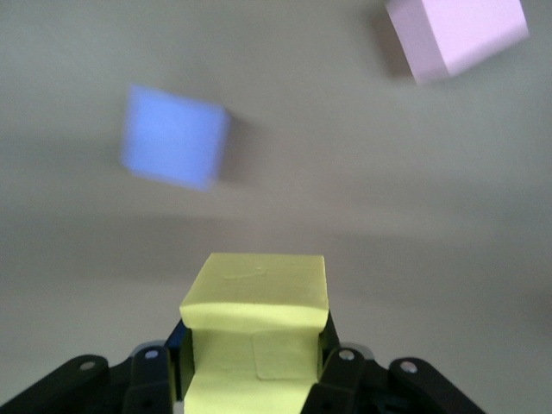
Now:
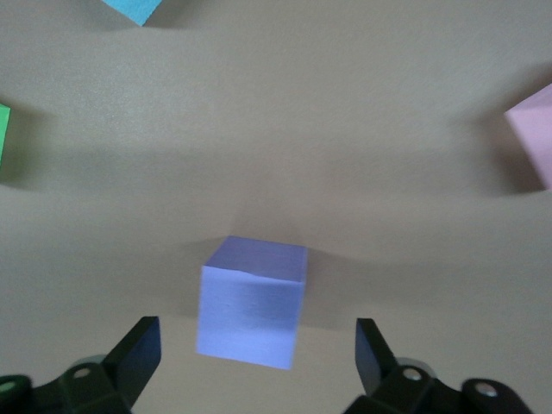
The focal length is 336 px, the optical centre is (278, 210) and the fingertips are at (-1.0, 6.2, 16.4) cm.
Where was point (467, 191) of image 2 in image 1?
[355, 70]
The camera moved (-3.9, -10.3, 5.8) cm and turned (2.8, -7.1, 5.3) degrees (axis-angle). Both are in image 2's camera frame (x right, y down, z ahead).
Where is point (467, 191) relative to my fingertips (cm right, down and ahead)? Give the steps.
Match in image 1: (355, 70)
Lens distortion: small
With the camera's turn undone = (355, 70) rotated by (-2.8, 7.1, -5.3) degrees = (385, 76)
Disparity in y = 76 - 191 = -115 px
Pixels from centre = 76 - 210 = -134 px
Depth = (focal length · move down - pixels from centre · move ahead) / disparity = (336 · (-10.3) - (-134) · 5.8) / (-115) = (-3460.8 - (-777.2)) / (-115) = -2683.6 / (-115) = 23.3 cm
Right of the camera = (x - centre x) · depth / focal length = (467 - 278) · 23.3 / 336 = 13.1 cm
Down from the camera = (y - centre y) · depth / focal length = (191 - 210) · 23.3 / 336 = -1.3 cm
Offset = (right, down, depth) - fingertips = (13.1, -1.3, 23.3) - (-1.0, 6.2, 16.4) = (14.1, -7.5, 6.9) cm
Between the fingers? no
